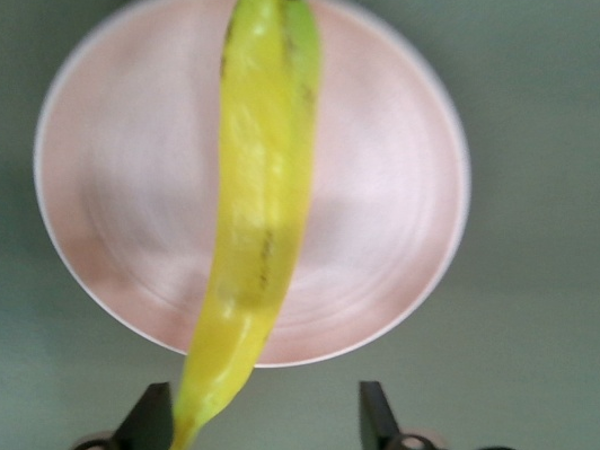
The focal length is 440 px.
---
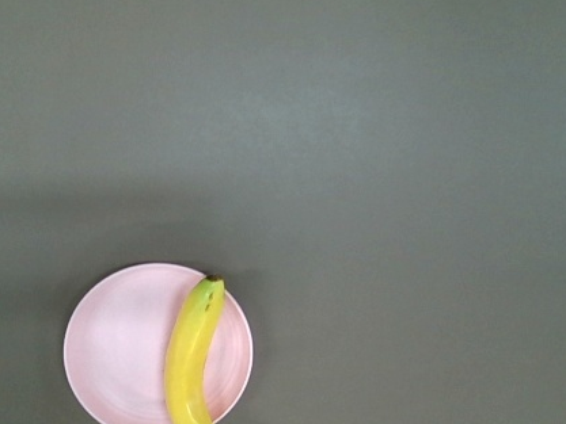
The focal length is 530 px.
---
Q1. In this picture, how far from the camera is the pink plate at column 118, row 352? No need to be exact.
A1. 54 cm

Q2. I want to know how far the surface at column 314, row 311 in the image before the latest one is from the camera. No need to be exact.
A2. 25 cm

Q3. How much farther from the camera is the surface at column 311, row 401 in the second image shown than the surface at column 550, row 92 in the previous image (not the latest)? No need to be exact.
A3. 39 cm

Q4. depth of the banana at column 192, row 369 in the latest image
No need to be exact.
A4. 52 cm

